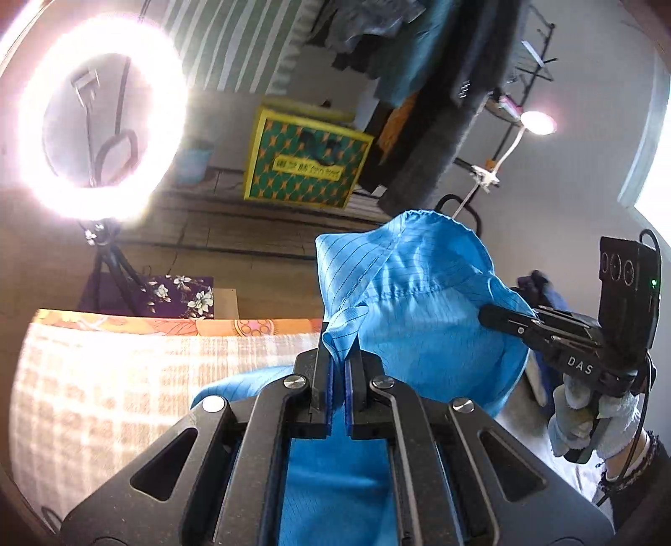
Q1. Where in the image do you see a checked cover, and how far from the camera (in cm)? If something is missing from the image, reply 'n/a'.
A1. 126,378, 19.7 cm

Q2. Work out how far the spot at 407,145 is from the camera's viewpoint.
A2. 69.7 cm.

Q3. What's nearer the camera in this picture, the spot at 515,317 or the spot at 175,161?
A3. The spot at 515,317.

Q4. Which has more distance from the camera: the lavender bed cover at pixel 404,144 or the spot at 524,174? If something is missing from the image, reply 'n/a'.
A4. n/a

